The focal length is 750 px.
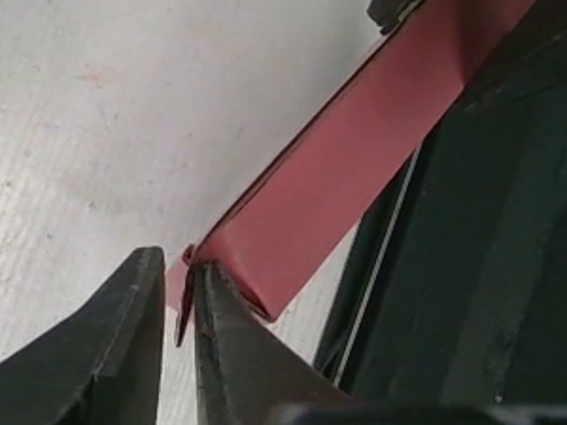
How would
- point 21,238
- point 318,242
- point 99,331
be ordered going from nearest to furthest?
1. point 99,331
2. point 318,242
3. point 21,238

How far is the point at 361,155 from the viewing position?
0.172 m

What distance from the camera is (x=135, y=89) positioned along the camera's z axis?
297 millimetres

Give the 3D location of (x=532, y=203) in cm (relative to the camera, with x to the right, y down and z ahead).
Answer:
(10.7, -0.4, 33.6)

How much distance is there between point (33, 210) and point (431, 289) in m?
0.168

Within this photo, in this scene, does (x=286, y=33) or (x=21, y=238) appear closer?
(x=21, y=238)

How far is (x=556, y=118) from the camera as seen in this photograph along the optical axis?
13.42 inches

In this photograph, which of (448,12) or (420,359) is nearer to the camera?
(448,12)

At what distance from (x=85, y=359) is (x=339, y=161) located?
9.3 cm

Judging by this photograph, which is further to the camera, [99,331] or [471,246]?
[471,246]

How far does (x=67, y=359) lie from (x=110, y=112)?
0.219m

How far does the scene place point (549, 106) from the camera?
0.340m

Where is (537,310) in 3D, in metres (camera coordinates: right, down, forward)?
(0.108, 0.042, 0.334)

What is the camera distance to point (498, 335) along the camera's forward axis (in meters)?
0.329

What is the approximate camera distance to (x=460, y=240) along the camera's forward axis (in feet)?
1.073

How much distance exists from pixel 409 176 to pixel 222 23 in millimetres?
102

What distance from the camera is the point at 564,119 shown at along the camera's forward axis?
0.342 metres

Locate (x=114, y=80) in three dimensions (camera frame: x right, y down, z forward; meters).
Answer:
(-0.069, -0.054, 0.295)

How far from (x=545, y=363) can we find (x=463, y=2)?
0.201m

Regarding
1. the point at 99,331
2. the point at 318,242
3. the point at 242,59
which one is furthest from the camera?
the point at 242,59

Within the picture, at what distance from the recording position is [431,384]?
1.054ft

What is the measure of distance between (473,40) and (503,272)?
0.167m

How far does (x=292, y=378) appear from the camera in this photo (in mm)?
86
